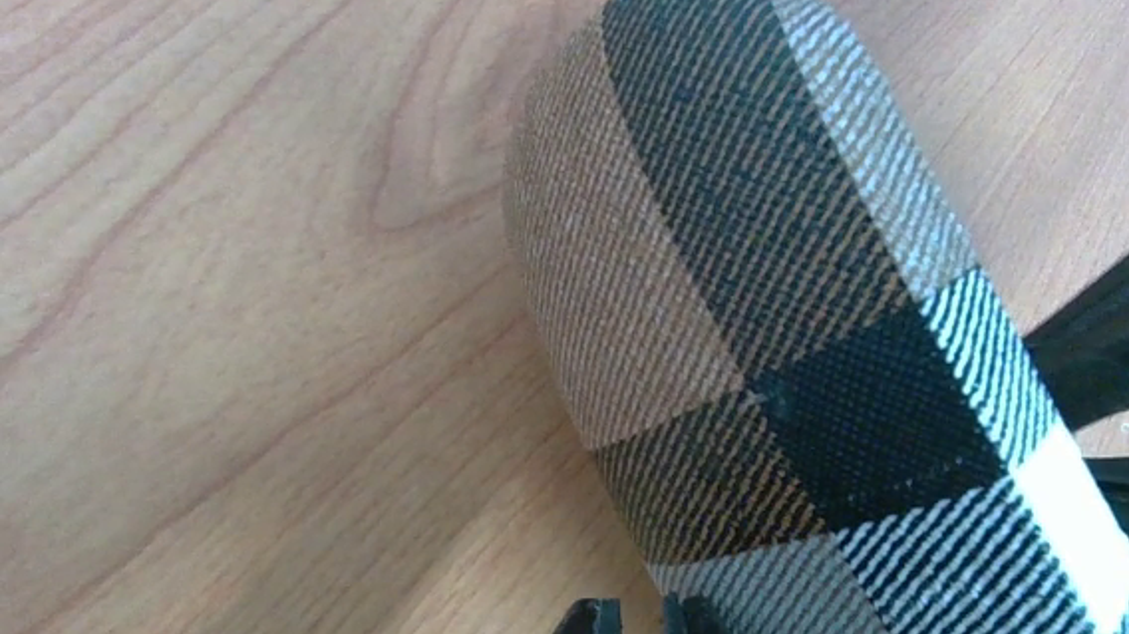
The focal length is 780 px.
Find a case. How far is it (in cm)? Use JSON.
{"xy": [796, 340], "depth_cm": 7.7}
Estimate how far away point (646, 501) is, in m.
0.096
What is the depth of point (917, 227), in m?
0.074
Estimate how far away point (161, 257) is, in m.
0.113
